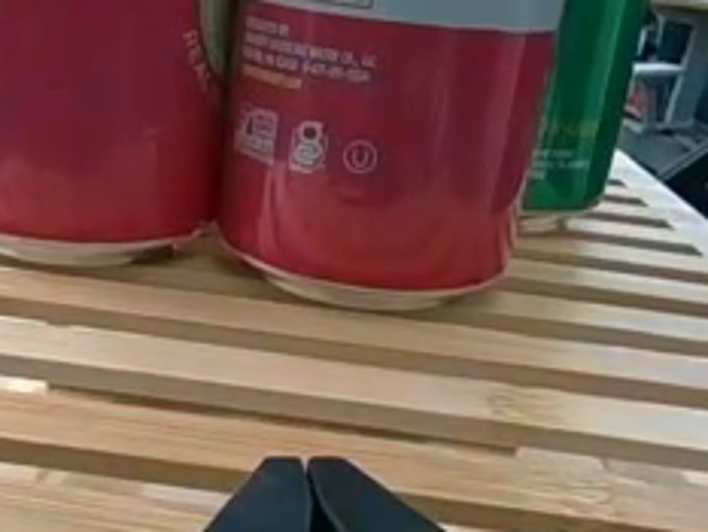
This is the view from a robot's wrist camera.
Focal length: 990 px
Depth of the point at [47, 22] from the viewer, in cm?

I'd say 18cm.

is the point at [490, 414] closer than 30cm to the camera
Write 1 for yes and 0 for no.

1

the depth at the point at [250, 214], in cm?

The camera is 20cm from the point at [250, 214].

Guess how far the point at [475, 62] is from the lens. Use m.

It's about 0.19m away.

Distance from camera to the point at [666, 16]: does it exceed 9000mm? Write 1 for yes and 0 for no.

0

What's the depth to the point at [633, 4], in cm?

Estimated at 27cm.

